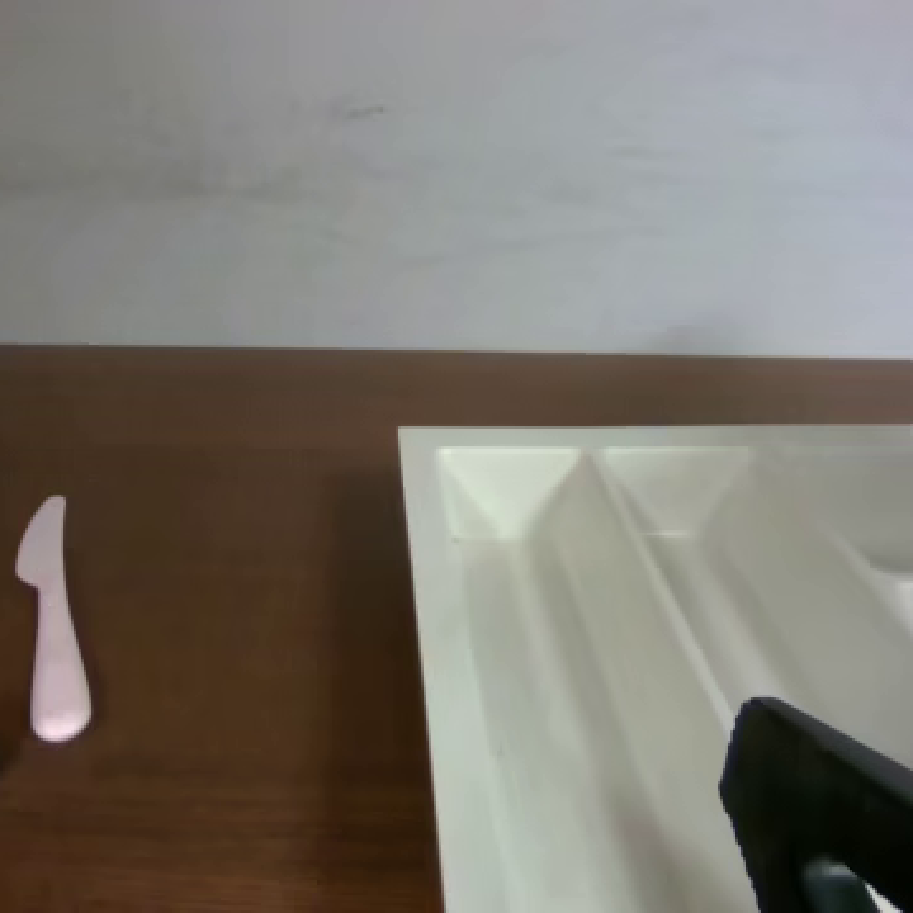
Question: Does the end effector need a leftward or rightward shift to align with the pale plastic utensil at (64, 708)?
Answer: Left

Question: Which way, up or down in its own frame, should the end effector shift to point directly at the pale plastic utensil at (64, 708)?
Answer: Down

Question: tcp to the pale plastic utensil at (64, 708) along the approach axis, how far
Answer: 16.4 cm

